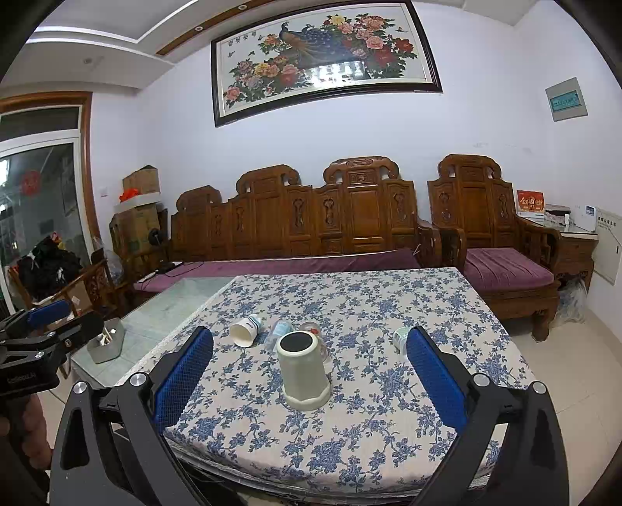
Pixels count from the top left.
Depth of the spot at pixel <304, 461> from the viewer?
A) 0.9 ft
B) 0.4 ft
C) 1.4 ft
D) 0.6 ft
A

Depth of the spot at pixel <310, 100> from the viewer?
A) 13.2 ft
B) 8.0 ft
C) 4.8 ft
C

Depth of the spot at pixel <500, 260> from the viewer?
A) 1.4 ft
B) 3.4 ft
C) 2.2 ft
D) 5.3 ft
B

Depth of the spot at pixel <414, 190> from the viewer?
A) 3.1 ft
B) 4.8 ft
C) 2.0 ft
B

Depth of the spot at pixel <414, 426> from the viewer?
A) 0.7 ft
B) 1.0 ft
B

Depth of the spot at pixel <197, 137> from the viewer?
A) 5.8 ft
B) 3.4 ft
A

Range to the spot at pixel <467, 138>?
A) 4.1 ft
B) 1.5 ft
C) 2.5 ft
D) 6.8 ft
A

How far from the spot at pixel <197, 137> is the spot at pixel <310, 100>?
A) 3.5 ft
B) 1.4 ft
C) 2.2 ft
A

